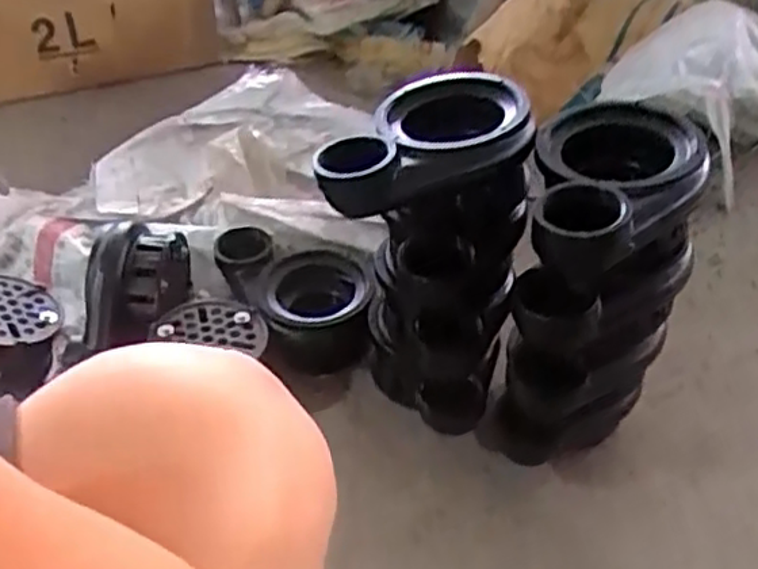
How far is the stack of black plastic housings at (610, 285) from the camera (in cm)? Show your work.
Edge pixels: (613, 102), (543, 463)
Actual size ≈ 35.4 cm
Apparent size = √((613 − 543)² + (463 − 102)²) = 368 px
Focal length ≈ 800 px
Distance = focal length × actual size ÷ apparent size = 800 × 35.4 ÷ 368 = 77.0 cm
